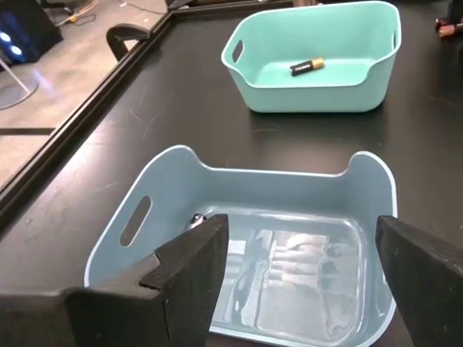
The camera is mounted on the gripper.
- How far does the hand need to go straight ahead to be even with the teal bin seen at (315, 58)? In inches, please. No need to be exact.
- Close to 17 inches.
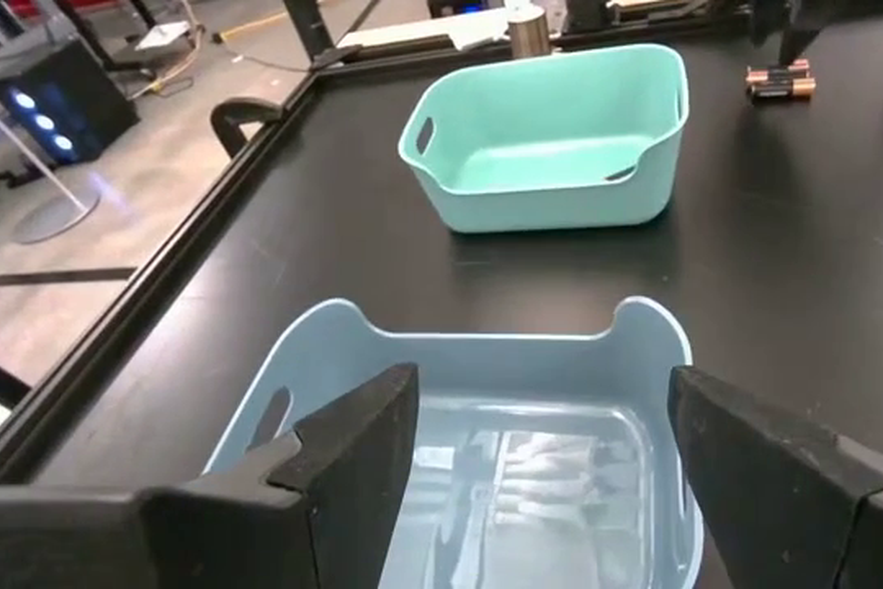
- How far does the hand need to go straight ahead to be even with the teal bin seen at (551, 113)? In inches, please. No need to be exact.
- Close to 17 inches.
